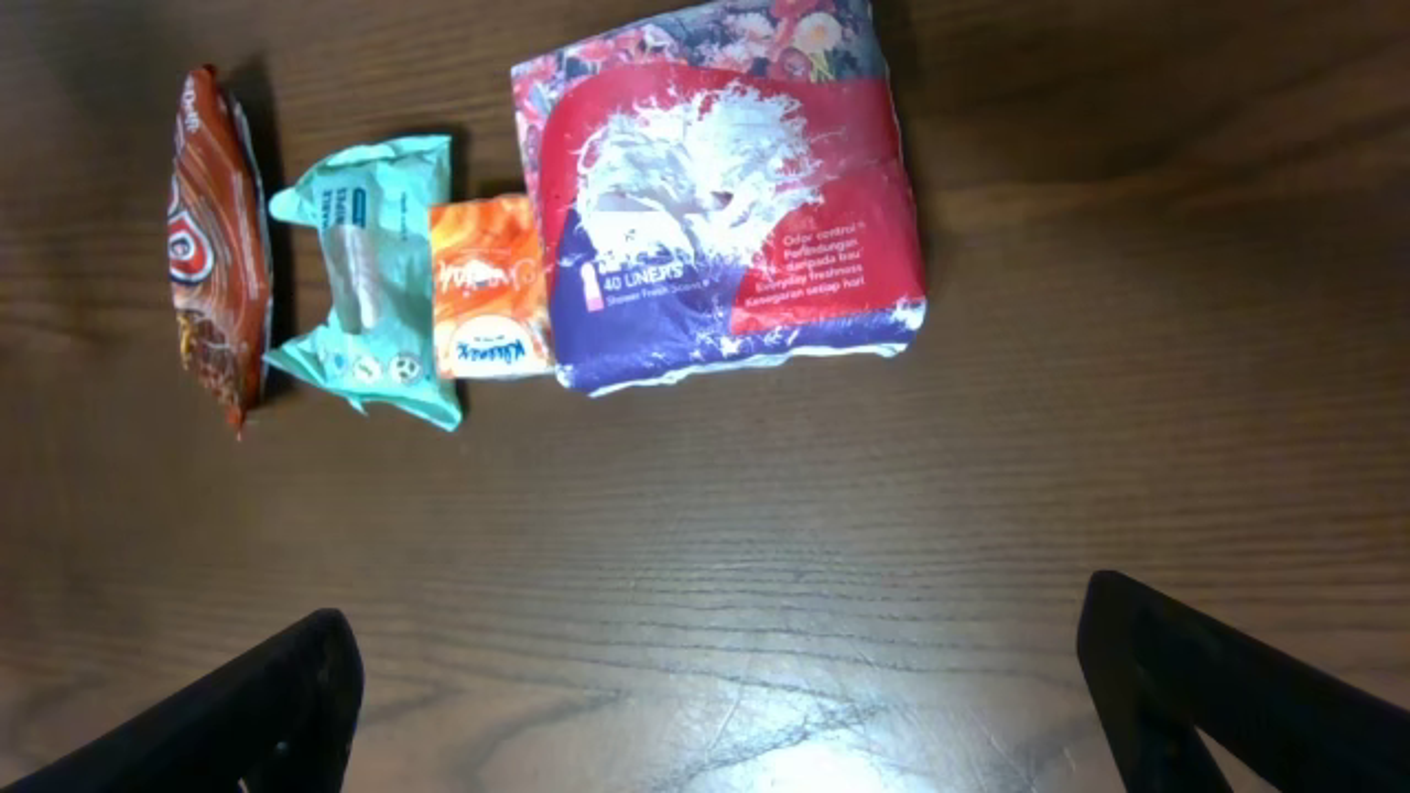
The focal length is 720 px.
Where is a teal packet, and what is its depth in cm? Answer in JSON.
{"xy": [364, 197], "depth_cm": 29.4}
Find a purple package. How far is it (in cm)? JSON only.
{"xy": [717, 179], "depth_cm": 23.1}
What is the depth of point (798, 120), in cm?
22.5
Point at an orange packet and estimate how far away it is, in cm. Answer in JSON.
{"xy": [487, 252], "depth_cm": 28.6}
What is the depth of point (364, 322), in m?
0.293
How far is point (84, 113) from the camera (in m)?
0.386
